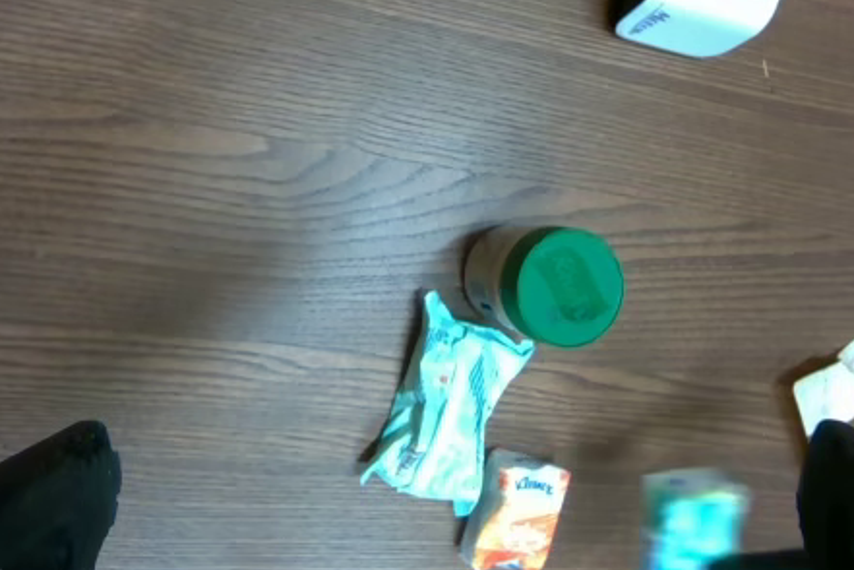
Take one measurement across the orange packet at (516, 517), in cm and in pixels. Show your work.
Actual size ≈ 5.3 cm
Endpoints: (477, 505), (555, 530)
Size in the image = √((555 - 477)² + (530 - 505)²) = 82 px
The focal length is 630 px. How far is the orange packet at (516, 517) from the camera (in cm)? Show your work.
Distance = focal length × actual size / size in the image = 630 × 5.3 / 82 = 40.7 cm
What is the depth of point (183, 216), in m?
0.36
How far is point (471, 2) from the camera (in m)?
0.41
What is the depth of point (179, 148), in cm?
36.2
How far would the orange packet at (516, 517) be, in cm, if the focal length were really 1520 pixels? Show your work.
Distance = focal length × actual size / size in the image = 1520 × 5.3 / 82 = 98.2 cm
